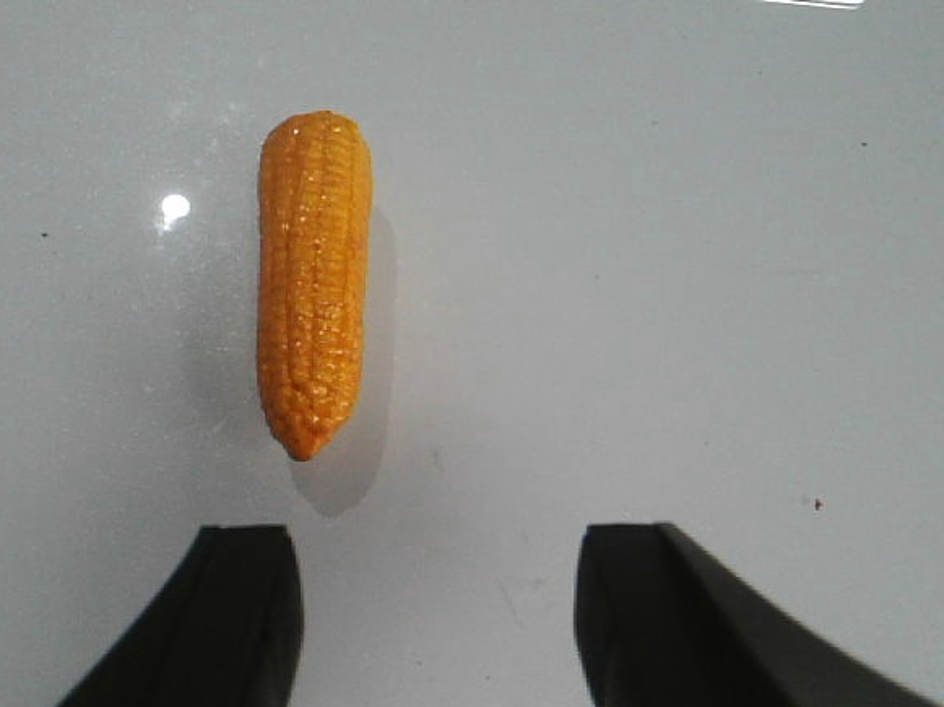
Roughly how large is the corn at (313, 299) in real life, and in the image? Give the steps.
True size ≈ 13.2 cm
Edges: (312, 456), (316, 113)
Size in the image = √((316 - 312)² + (456 - 113)²) = 343 px
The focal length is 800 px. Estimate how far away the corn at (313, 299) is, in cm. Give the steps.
Distance from the camera = focal length × true size / size in the image = 800 × 13.2 / 343 = 30.8 cm
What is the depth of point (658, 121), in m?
0.373
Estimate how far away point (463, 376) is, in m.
0.326
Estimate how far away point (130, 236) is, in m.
0.335
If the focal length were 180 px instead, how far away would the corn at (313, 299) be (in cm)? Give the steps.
Distance from the camera = focal length × true size / size in the image = 180 × 13.2 / 343 = 6.9 cm
